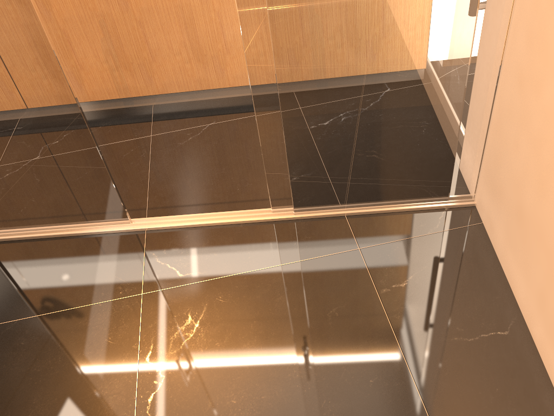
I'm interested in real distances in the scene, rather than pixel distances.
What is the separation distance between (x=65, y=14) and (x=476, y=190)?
2620mm

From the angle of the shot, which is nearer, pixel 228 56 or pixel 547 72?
pixel 547 72

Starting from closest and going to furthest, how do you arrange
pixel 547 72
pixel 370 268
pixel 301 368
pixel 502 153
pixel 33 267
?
pixel 547 72
pixel 301 368
pixel 502 153
pixel 370 268
pixel 33 267

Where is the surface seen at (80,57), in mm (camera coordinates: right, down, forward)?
(-1295, -992, 3169)

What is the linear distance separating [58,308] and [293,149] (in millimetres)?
1264

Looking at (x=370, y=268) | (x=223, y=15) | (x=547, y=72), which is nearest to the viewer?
(x=547, y=72)

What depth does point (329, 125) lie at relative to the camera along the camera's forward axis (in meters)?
2.03

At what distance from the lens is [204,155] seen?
2899 millimetres

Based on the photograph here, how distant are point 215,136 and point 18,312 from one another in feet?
4.90

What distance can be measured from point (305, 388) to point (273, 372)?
5.4 inches

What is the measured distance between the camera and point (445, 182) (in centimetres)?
223

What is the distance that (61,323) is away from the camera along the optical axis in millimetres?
2082

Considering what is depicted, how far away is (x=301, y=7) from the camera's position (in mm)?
1711

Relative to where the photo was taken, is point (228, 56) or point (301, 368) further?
point (228, 56)

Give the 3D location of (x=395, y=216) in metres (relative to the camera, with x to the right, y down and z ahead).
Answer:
(0.57, 0.04, 2.32)

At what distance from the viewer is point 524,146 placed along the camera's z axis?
1710 mm

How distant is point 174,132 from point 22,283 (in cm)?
132

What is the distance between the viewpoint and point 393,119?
6.60 feet

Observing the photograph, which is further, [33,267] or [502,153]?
[33,267]

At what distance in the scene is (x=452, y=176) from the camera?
2203 mm

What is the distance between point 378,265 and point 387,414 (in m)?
0.66

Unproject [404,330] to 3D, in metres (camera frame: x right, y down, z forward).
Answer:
(0.49, 0.47, 1.85)

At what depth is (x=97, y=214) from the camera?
245 centimetres
